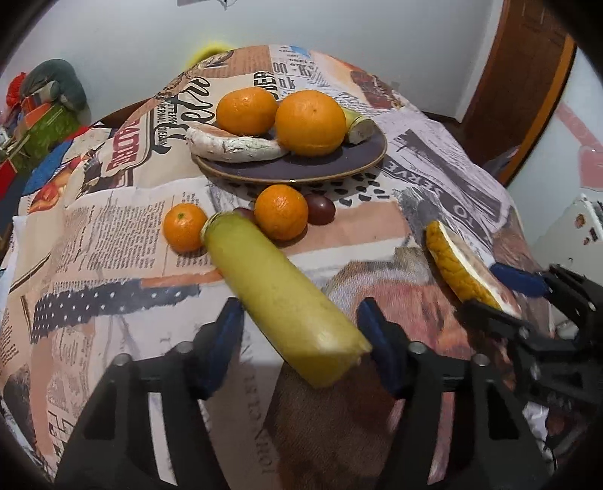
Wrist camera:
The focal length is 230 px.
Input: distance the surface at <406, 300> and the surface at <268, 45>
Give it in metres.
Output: 0.658m
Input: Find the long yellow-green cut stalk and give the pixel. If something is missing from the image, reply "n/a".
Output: <279, 294>
